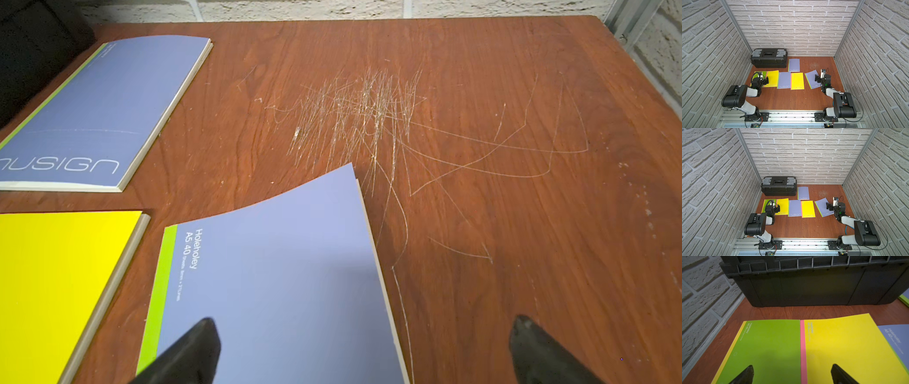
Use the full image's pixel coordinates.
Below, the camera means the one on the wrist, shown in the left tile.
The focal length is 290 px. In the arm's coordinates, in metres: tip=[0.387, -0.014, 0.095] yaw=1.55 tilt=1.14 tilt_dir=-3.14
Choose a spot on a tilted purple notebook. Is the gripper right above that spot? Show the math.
Tilted purple notebook: pixel (280, 272)
Spot straight below the gripper: (377, 371)
Gap right in the image ≈ -0.065 m
Gap up in the image ≈ 0.051 m
Image right, in the arm's axes = (cos(yaw), sin(yaw)) = (cos(1.55), sin(1.55)) = (0.021, 1.000)
Image up, in the arm's axes = (-sin(yaw), cos(yaw)) = (-1.000, 0.021)
Move = gap right × image right + gap up × image up = -0.065 × (0.021, 1.000) + 0.051 × (-1.000, 0.021) = (-0.052, -0.064) m
New position = tip + move = (0.387, -0.014) + (-0.052, -0.064) = (0.335, -0.078) m
Length of the move = √((-0.052)² + (-0.064)²) = 0.082 m
Lined up (within 0.02 m)? 0.082 ≥ 0.02, so no
